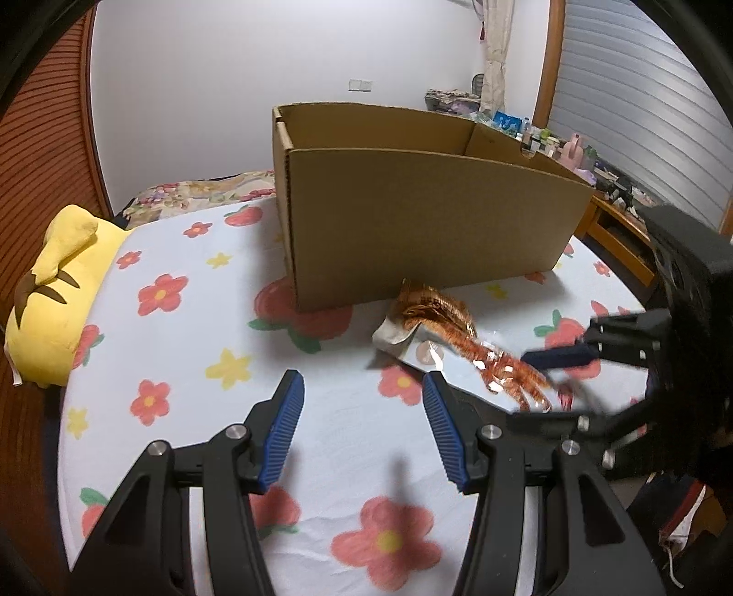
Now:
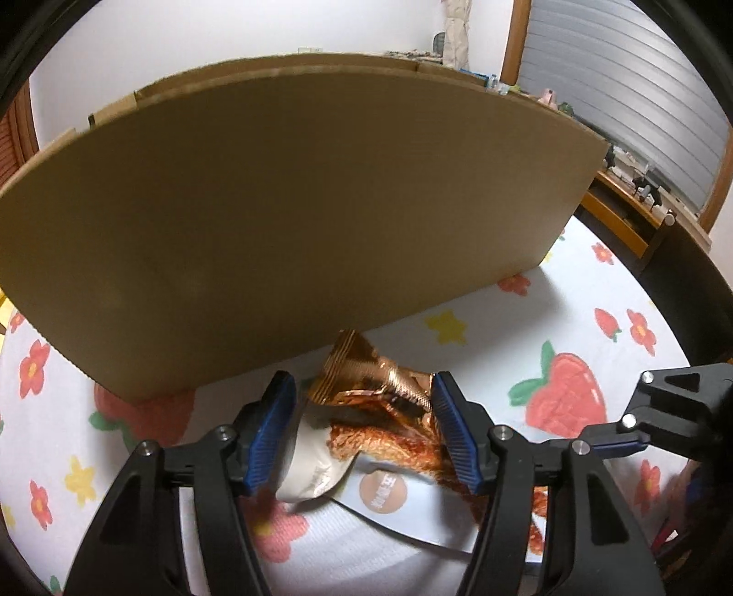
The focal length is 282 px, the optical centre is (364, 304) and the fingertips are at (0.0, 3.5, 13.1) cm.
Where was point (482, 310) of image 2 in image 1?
[515, 287]
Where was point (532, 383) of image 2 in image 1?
[547, 328]
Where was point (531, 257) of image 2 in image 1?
[546, 260]
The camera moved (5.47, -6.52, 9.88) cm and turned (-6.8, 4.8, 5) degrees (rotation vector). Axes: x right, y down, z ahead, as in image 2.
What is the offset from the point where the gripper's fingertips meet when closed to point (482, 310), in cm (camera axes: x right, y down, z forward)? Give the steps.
In image 1: (515, 287)
Lens distortion: too large to triangulate
Depth ≈ 16.7 cm
Right of the camera ≈ 7.5 cm
Down from the camera ≈ 0.4 cm
From the fingertips = (right, down, depth) − fingertips = (7.5, 0.4, 16.7) − (0.0, 3.5, 13.1) = (7.5, -3.1, 3.6) cm
Between the fingers? no
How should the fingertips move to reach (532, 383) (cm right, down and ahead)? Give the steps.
In image 1: (547, 328)
Lens distortion: too large to triangulate
Depth ≈ 13.8 cm
Right of the camera ≈ 9.7 cm
Down from the camera ≈ 4.6 cm
From the fingertips = (right, down, depth) − fingertips = (9.7, 4.6, 13.8) − (0.0, 3.5, 13.1) = (9.7, 1.1, 0.7) cm
Between the fingers? no
